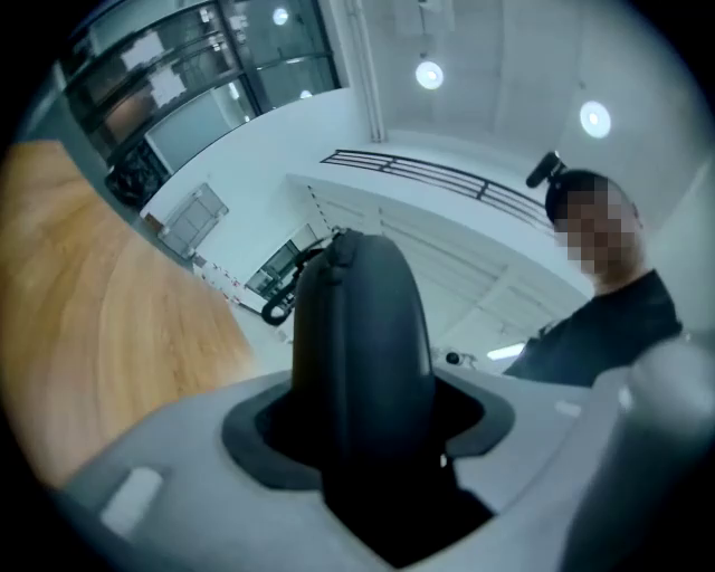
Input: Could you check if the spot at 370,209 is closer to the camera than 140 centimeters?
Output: No
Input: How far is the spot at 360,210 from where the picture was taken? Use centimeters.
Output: 260.3 centimeters
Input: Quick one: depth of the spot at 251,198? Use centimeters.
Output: 235.8 centimeters
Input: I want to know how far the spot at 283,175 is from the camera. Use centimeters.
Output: 254.7 centimeters
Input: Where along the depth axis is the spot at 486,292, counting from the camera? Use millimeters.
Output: 1940 millimeters
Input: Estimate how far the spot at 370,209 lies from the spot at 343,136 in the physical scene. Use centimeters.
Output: 225.4 centimeters
